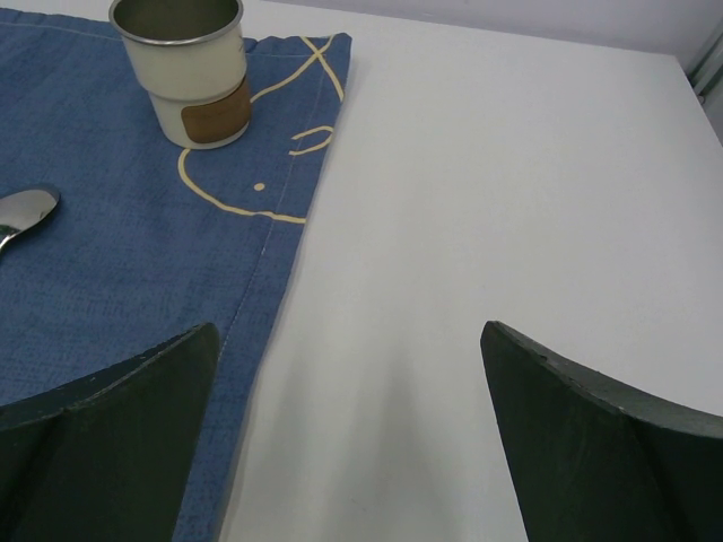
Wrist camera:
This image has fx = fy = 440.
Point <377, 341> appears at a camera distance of 24 centimeters.
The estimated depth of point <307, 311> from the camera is 25 centimeters.
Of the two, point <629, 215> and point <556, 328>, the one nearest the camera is point <556, 328>.
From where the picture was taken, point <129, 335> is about 23 centimeters away.
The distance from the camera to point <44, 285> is 24 centimeters.
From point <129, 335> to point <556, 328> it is 23 centimeters.
